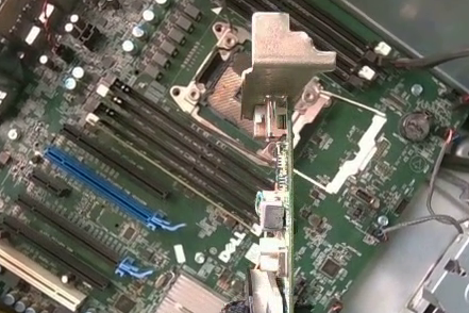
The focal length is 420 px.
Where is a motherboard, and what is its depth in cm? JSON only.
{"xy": [109, 218], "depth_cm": 31.3}
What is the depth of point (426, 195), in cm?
32.5
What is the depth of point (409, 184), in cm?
31.8
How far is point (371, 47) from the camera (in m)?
0.295
